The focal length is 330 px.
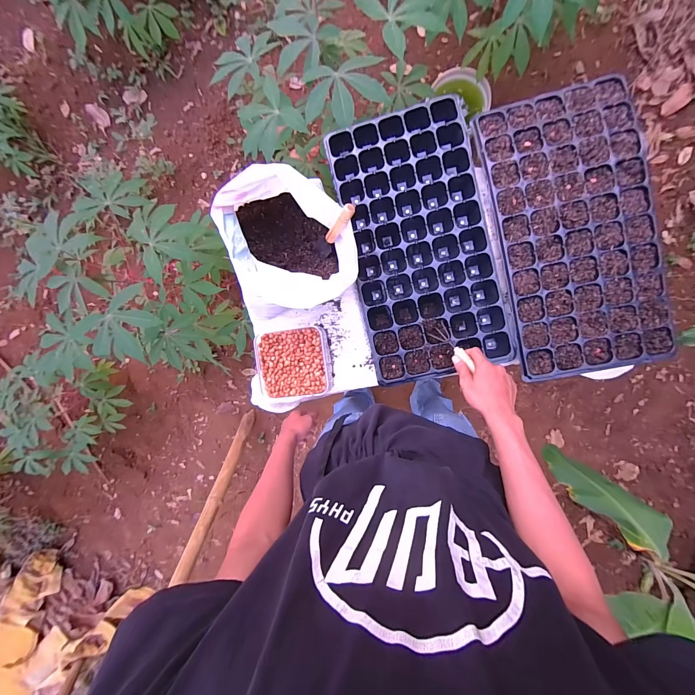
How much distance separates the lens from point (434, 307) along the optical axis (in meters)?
0.683

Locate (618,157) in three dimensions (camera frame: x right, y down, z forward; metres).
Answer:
(0.492, -0.346, 0.596)

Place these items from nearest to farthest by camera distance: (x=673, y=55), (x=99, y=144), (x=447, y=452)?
(x=447, y=452), (x=673, y=55), (x=99, y=144)

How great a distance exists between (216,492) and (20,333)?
4.234 ft

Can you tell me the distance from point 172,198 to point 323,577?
5.459 ft

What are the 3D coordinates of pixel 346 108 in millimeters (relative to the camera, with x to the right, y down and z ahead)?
(-2, -526, 721)

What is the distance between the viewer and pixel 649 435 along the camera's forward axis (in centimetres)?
151.3

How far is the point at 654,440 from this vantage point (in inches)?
59.69

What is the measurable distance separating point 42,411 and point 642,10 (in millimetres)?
2668

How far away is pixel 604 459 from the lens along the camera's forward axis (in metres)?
1.553

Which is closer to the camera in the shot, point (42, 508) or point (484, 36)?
point (484, 36)

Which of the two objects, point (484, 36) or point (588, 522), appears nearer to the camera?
point (484, 36)

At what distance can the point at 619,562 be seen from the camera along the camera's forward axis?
1597 mm

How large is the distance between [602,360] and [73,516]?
2.193 metres

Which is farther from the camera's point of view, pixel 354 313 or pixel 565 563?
pixel 354 313

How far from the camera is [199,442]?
61.11 inches

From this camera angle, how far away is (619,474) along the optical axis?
61.48 inches

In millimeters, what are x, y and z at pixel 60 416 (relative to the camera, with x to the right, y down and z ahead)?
(-1273, 305, 1452)

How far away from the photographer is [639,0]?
117.5cm

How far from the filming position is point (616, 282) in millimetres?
611

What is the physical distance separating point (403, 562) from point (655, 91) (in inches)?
73.75

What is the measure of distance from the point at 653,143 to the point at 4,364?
2979 mm

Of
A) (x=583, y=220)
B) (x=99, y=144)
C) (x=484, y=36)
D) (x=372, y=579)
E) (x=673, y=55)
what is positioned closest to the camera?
(x=372, y=579)
